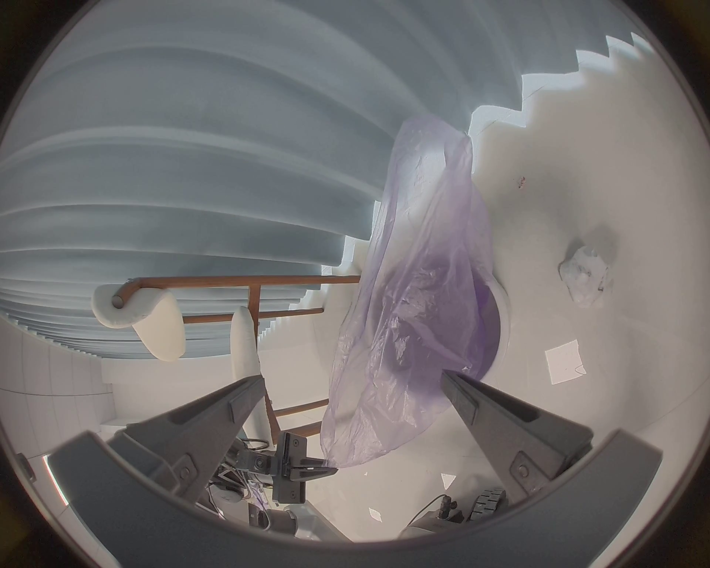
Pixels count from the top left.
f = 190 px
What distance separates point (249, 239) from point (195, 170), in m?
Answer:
0.262 meters
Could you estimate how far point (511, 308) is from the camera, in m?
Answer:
0.339 meters
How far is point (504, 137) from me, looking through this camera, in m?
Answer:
0.312 meters
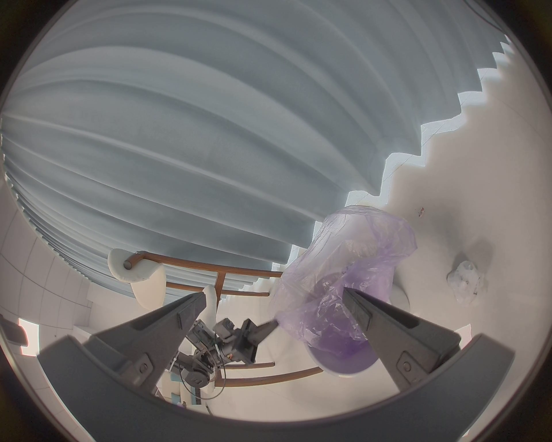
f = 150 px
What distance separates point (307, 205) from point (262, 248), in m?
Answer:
0.293 meters
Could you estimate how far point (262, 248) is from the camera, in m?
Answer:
0.669 meters
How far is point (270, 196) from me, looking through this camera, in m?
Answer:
0.454 meters
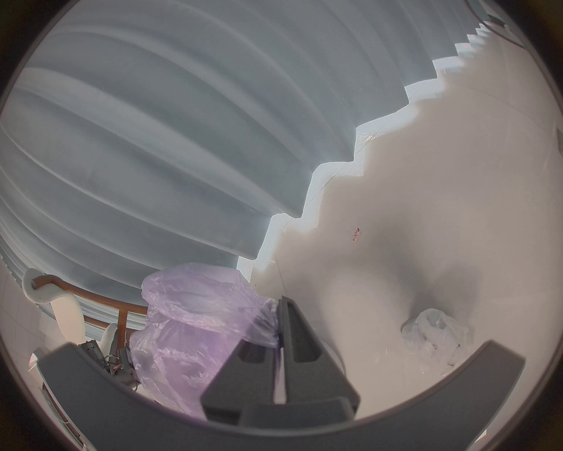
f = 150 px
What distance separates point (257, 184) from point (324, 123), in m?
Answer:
0.203 meters
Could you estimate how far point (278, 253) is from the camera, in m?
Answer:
0.467 meters
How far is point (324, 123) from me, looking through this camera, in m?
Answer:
0.288 meters
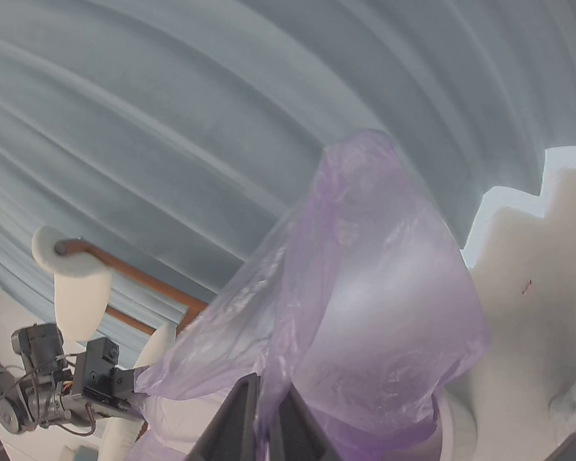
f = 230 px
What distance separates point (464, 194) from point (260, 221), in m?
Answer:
0.458 meters
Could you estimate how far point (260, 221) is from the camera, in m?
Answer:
0.548 meters
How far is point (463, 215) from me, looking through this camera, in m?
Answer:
0.423 meters
